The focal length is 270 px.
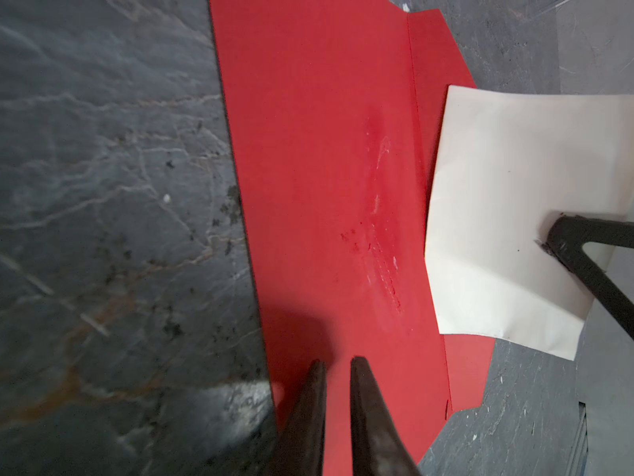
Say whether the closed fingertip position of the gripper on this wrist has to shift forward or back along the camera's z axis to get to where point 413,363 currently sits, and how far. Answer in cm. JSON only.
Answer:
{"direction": "forward", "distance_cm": 4.0}

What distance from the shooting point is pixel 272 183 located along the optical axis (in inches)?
3.52

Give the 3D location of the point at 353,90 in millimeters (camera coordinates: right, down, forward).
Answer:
(16, -60, 111)

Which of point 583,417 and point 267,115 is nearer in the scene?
point 267,115

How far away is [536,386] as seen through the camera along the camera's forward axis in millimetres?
280

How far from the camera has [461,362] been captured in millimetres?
164

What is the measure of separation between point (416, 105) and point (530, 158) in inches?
2.65

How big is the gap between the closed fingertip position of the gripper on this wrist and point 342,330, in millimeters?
17

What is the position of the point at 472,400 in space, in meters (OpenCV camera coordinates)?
(0.105, 0.102, 0.176)

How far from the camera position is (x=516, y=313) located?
0.495 feet

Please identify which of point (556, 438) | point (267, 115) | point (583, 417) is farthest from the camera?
point (583, 417)

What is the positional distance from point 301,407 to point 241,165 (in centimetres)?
6.8

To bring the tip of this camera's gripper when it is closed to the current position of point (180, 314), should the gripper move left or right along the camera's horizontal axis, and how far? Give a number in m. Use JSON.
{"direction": "left", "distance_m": 0.043}

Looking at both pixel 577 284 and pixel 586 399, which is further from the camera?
pixel 586 399

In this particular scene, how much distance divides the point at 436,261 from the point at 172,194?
0.133 meters

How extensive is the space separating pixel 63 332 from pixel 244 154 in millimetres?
57

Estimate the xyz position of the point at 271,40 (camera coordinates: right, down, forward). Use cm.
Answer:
(-1.5, -6.3, 8.9)

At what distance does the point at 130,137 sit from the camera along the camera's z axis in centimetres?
6.8

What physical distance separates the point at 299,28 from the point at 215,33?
0.033 metres

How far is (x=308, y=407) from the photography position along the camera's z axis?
7.7cm

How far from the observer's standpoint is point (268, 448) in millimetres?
90

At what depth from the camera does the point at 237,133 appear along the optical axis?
0.083m

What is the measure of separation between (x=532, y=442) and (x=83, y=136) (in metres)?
0.403

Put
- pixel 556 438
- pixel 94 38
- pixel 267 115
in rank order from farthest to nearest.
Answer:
pixel 556 438 → pixel 267 115 → pixel 94 38

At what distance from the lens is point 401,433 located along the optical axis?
0.428 feet

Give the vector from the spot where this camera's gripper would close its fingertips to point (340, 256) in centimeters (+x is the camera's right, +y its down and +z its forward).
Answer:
(0.2, -4.0, 1.0)
